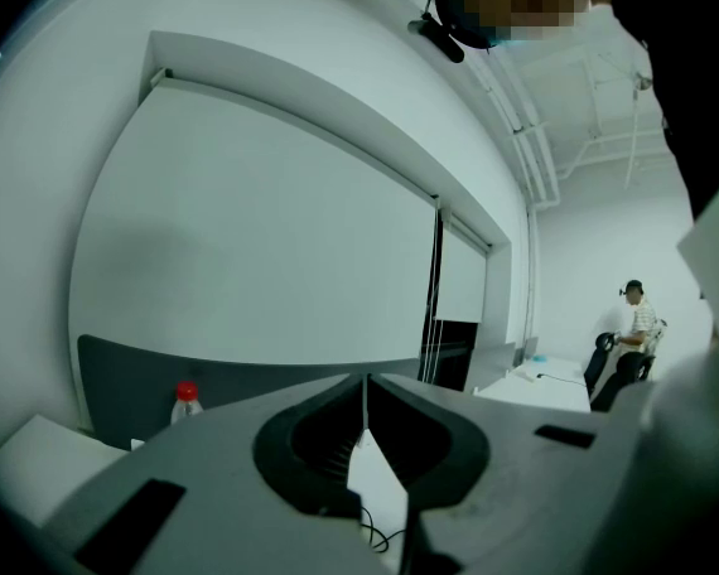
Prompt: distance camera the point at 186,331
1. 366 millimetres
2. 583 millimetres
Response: 1

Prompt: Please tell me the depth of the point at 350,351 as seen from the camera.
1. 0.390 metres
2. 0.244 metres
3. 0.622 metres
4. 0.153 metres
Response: 3

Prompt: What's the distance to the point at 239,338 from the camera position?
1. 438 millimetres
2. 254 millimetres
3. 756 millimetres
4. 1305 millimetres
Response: 1

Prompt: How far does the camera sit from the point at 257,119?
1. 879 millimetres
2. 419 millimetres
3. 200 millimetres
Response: 2

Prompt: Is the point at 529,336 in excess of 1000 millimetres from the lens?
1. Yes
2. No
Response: 1

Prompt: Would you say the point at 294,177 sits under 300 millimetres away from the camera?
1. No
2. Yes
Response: 1

